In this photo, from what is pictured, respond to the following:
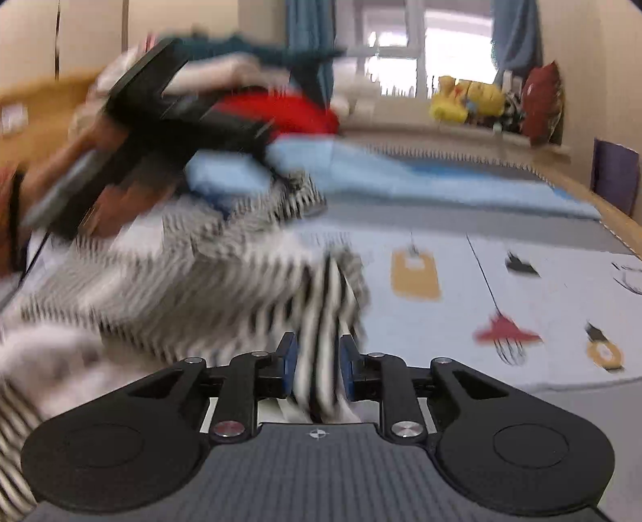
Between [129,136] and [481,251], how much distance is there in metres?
0.450

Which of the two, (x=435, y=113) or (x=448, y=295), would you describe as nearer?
(x=448, y=295)

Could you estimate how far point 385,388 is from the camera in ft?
0.240

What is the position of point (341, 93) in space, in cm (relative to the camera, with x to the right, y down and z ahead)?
(8.7, -72.8, 116.6)

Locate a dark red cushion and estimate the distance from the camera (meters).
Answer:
(540, 104), 0.855 meters

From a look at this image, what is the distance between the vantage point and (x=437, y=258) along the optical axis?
15.37 inches

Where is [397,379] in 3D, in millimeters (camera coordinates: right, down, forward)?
(21, 33, 78)

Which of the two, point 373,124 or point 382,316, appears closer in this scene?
point 382,316

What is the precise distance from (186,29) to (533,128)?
1.586m

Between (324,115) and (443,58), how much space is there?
1.318 meters

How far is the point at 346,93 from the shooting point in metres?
1.161

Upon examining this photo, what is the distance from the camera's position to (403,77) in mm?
1693

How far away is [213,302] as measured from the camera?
0.932ft

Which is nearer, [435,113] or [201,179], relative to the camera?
[201,179]

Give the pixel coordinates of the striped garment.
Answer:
[225, 282]

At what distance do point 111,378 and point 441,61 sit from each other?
2.178 meters

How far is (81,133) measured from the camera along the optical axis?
0.537 ft

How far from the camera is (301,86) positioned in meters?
0.868

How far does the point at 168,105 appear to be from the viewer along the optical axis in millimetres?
169
